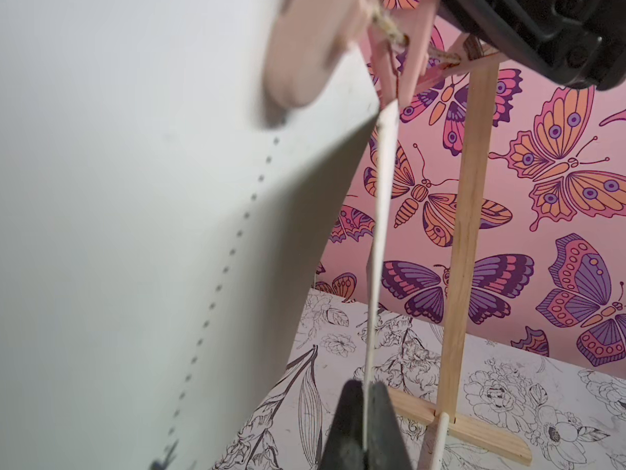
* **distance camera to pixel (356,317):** 29 inches
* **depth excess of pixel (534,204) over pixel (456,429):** 4 inches
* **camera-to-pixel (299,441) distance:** 19 inches
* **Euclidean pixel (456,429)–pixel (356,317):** 12 inches
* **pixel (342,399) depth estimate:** 3 inches
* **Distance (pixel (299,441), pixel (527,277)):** 19 inches
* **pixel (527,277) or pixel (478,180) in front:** pixel (478,180)
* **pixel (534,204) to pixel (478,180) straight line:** 13 inches
